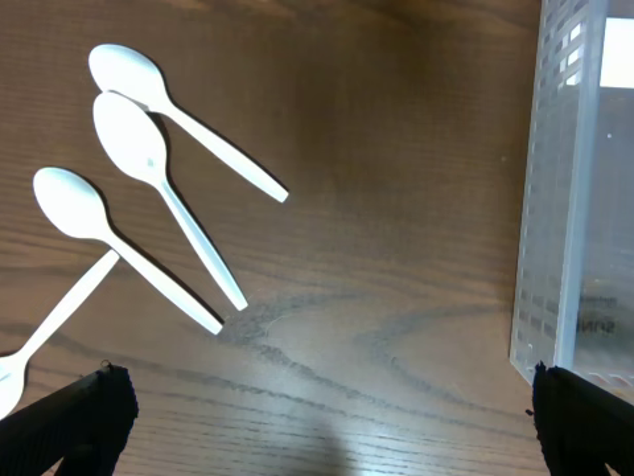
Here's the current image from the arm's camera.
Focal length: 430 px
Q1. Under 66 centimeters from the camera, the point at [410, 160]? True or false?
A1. True

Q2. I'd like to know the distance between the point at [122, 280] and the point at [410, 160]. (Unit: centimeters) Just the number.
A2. 21.4

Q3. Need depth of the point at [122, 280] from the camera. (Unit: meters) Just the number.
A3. 0.300

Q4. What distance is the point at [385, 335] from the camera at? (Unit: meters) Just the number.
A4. 0.291

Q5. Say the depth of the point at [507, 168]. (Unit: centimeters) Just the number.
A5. 28.4

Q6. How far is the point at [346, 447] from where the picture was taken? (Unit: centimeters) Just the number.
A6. 29.5

